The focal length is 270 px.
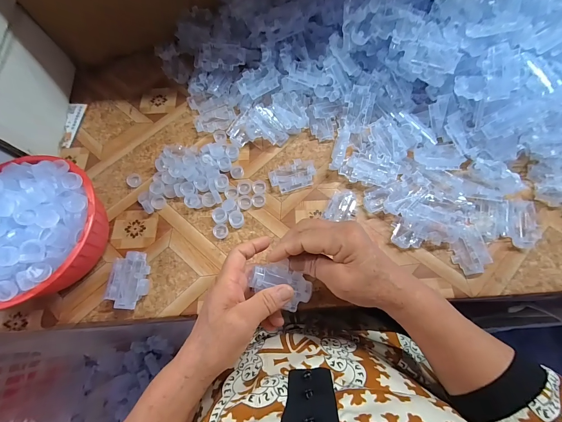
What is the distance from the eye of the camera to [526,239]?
1.162 feet

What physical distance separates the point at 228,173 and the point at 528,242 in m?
0.421

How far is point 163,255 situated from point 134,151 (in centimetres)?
18.7

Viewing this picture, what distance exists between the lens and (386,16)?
375 mm

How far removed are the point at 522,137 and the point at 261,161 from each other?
1.217ft

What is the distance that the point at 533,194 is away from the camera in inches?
15.18

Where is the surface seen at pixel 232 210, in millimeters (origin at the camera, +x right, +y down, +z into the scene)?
(-70, -1, 381)

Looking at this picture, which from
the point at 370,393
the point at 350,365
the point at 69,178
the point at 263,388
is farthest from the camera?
the point at 69,178

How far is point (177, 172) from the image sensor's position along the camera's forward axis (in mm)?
401

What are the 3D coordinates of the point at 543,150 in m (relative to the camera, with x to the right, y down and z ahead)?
(0.365, -0.084, 0.371)

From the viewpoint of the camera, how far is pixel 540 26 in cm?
36.5

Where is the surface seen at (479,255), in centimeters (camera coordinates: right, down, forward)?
(25.7, 5.7, 34.6)

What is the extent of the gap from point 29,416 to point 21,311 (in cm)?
57.4

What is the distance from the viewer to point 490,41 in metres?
0.375

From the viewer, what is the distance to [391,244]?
1.203 ft

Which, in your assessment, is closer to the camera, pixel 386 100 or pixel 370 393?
pixel 370 393

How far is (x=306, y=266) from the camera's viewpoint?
286 mm

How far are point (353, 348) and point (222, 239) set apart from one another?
0.215 meters

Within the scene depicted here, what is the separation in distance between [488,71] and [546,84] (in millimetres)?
70

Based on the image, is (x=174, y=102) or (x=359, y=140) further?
(x=174, y=102)

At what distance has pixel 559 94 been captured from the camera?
0.357m

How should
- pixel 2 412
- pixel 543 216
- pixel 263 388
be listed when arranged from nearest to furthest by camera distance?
pixel 263 388 < pixel 543 216 < pixel 2 412

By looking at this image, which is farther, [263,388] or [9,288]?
[9,288]
